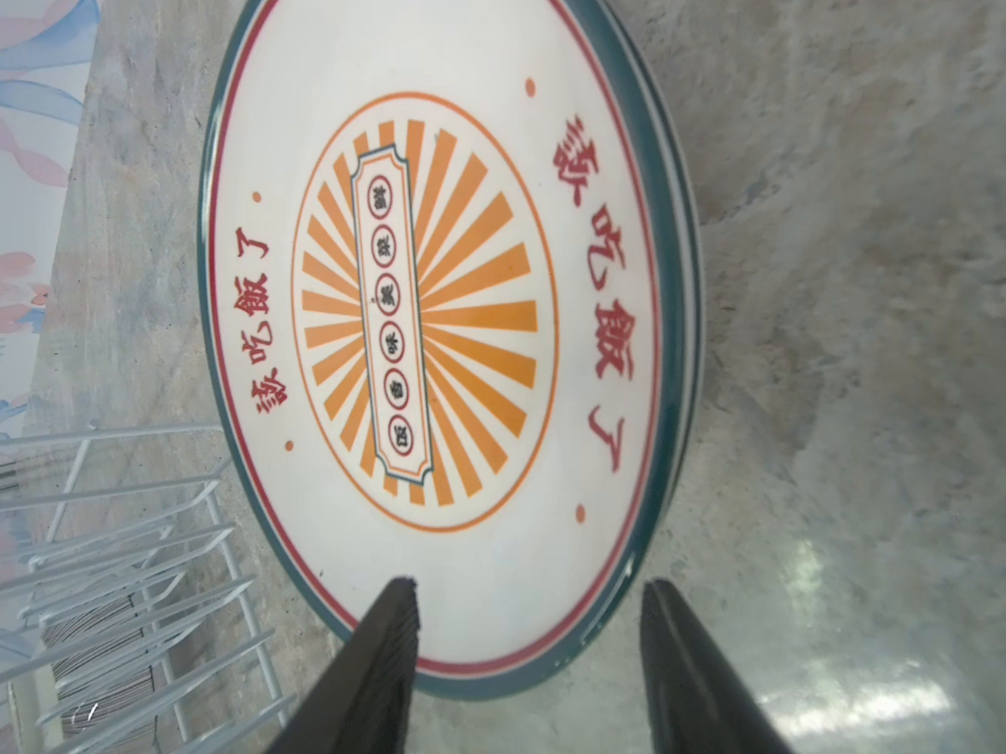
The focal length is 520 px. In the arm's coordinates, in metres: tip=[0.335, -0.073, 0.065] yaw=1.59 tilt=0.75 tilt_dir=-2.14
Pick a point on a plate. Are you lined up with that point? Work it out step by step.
Plate: pixel (452, 254)
Spot straight below the gripper: (585, 554)
Gap right in the image ≈ -0.050 m
Gap up in the image ≈ 0.062 m
Image right, in the arm's axes = (cos(yaw), sin(yaw)) = (cos(1.59), sin(1.59)) = (-0.019, 1.000)
Image up, in the arm's axes = (-sin(yaw), cos(yaw)) = (-1.000, -0.019)
Move = gap right · image right + gap up · image up = -0.050 · (-0.019, 1.000) + 0.062 · (-1.000, -0.019) = (-0.061, -0.051) m
Goal = tip + move = (0.335, -0.073) + (-0.061, -0.051) = (0.274, -0.124) m
Length of the move = √((-0.061)² + (-0.051)²) = 0.080 m
Lined up (within 0.02 m)? 0.080 ≥ 0.02, so no
